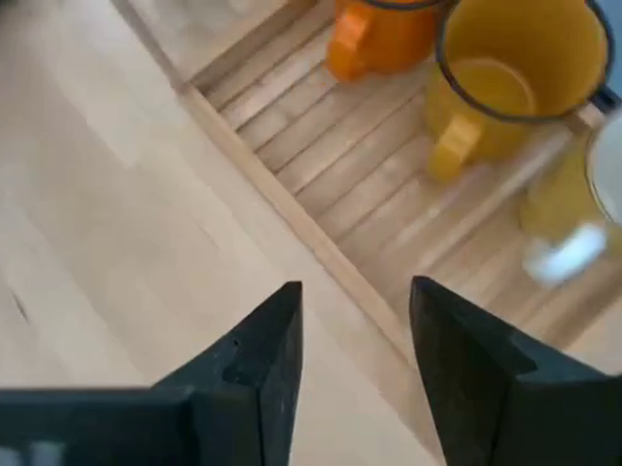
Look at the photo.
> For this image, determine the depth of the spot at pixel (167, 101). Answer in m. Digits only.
0.400
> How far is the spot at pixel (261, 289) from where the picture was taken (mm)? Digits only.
357
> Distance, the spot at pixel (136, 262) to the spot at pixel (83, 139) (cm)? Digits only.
13.4
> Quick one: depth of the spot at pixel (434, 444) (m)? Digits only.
0.322
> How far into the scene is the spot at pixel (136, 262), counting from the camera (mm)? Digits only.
371
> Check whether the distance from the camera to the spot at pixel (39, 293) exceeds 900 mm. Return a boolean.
false
